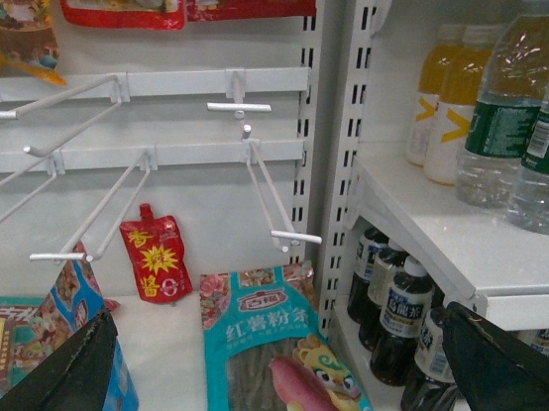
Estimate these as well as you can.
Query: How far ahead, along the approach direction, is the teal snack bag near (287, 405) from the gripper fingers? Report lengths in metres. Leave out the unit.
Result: 0.224
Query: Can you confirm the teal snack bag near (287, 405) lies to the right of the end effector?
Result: yes
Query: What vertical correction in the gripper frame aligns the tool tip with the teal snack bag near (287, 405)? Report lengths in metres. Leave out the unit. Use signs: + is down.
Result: 0.329
